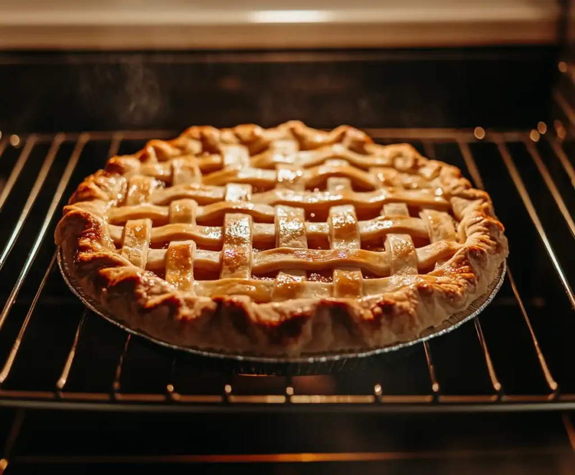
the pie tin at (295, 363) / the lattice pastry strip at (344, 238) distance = 9.9cm
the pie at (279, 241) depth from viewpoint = 56.0cm
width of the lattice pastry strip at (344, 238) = 1.7cm
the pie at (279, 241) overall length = 25.3cm
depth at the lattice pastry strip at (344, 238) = 56.4cm
